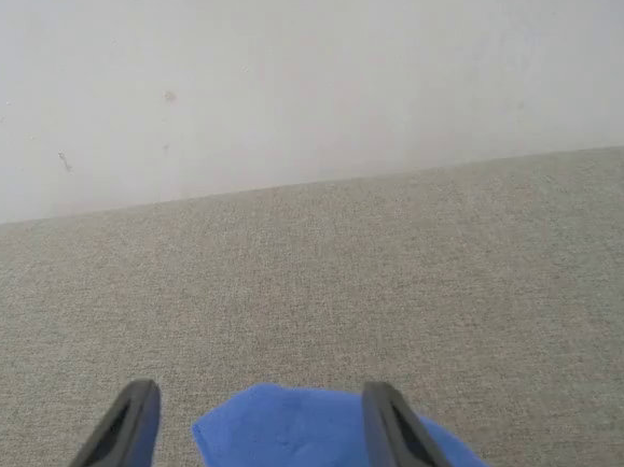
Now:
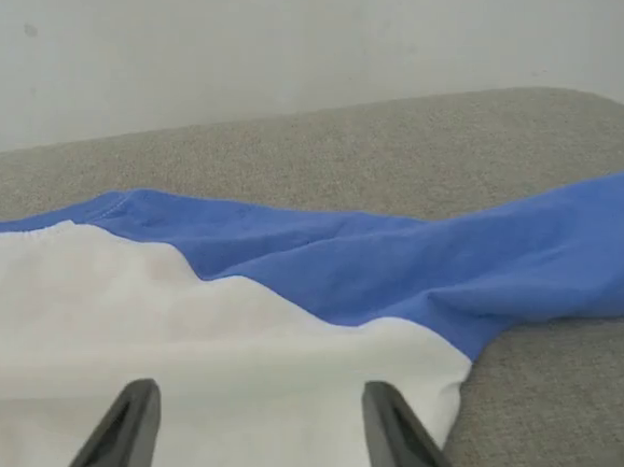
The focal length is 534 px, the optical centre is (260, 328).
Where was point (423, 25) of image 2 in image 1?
[533, 84]
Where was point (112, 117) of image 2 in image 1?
[233, 169]
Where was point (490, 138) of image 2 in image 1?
[610, 201]
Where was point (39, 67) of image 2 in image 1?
[173, 126]
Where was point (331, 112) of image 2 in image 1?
[449, 173]
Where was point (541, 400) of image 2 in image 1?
out of view
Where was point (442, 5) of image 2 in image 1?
[554, 66]
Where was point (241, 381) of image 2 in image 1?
hidden
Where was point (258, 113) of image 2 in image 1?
[368, 165]
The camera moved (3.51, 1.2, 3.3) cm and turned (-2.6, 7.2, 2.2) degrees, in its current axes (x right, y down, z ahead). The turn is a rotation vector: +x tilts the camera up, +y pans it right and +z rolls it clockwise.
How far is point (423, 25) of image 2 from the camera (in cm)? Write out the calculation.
In image 1: (533, 84)
Lens distortion: small
Without the rotation = (533, 84) rotated by (2.6, -7.2, -2.2) degrees = (448, 59)
Disparity in y = 59 − 25 = 34 px
Pixels from centre = 59 − 328 = -269 px
Depth = (focal length × move down − pixels from centre × move ahead) ÷ disparity = (534 × 1.2 − (-269) × 3.3) ÷ 34 = (640.8 − (-887.7)) ÷ 34 = 1528.5 ÷ 34 = 45.0 cm
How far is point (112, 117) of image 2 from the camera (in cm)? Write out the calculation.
In image 1: (233, 169)
Lens distortion: small
Without the rotation = (233, 169) rotated by (2.6, -7.2, -2.2) degrees = (157, 142)
Disparity in x = 157 − 112 = 45 px
Pixels from centre = 157 − 260 = -103 px
Depth = (focal length × move right − pixels from centre × move ahead) ÷ disparity = (534 × 3.51 − (-103) × 3.3) ÷ 45 = (1874.34 − (-339.9)) ÷ 45 = 2214.24 ÷ 45 = 49.2 cm
